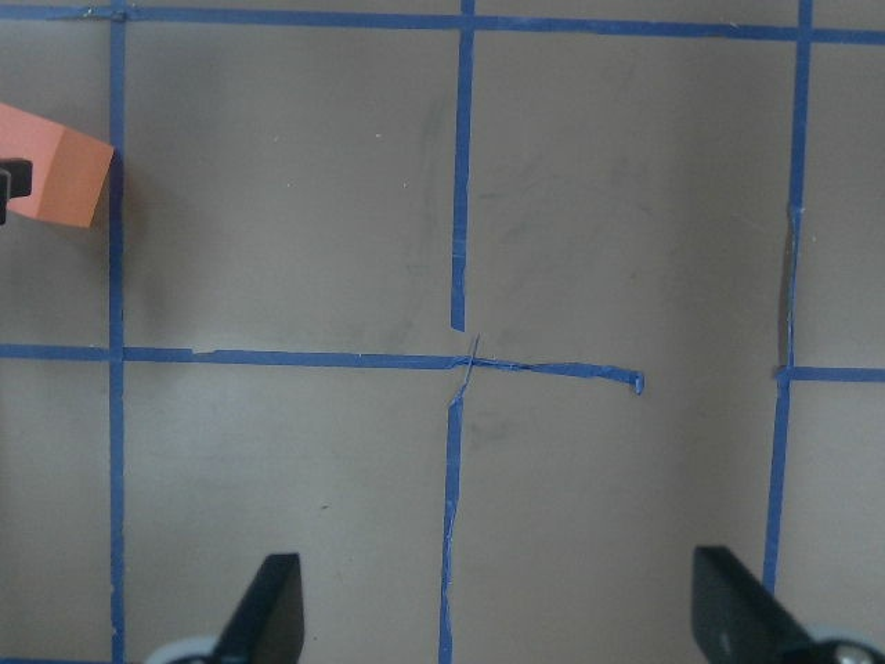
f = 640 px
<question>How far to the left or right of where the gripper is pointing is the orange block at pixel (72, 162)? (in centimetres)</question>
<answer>Roughly 25.2cm to the left for the orange block at pixel (72, 162).</answer>
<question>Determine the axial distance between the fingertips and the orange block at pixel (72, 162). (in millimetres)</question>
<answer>About 260mm along the axis.</answer>
